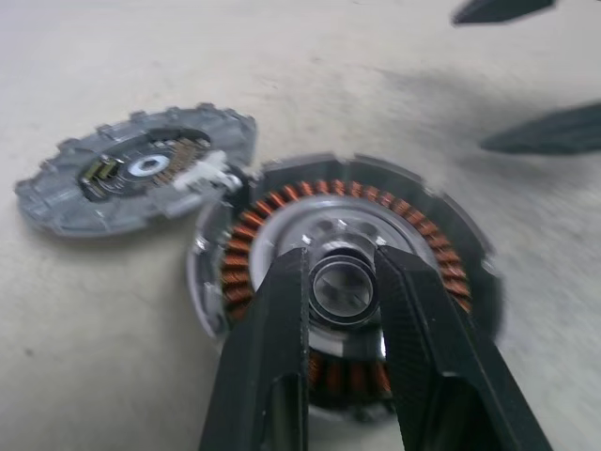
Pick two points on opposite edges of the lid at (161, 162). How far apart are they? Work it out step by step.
True size ≈ 9.5 cm
Edge pixels: (20, 208), (256, 132)
Apparent size = √((256 - 20)² + (208 - 132)²) = 248 px
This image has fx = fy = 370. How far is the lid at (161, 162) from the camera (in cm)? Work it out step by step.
Depth = focal length · true size / apparent size = 370 · 9.5 / 248 = 14.2 cm
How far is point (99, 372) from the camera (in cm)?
10.2
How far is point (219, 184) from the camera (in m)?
0.13
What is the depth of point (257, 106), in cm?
20.5
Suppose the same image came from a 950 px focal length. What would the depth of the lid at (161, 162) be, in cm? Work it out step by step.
Depth = focal length · true size / apparent size = 950 · 9.5 / 248 = 36.4 cm
